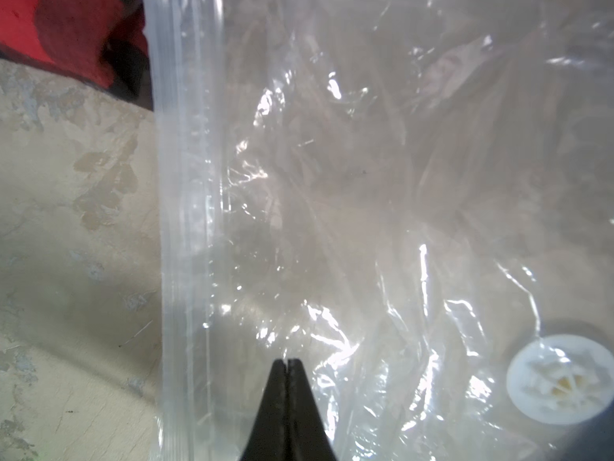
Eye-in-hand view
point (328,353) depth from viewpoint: 18.3 centimeters
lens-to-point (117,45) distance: 10.0 centimeters
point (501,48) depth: 14.1 centimeters
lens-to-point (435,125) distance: 15.0 centimeters
